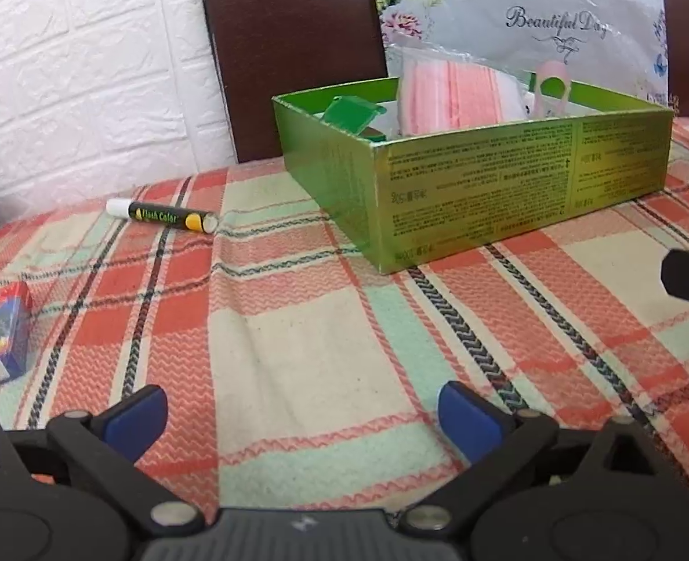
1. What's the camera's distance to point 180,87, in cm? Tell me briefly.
Close to 39.5 cm.
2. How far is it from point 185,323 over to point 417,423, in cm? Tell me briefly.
That's roughly 12.3 cm.
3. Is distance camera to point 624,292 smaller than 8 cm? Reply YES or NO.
NO
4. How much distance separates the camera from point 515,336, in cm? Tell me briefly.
It's about 17.1 cm away.
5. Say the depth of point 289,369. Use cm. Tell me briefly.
About 17.1 cm.
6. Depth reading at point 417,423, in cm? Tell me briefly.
Somewhere near 14.2 cm.
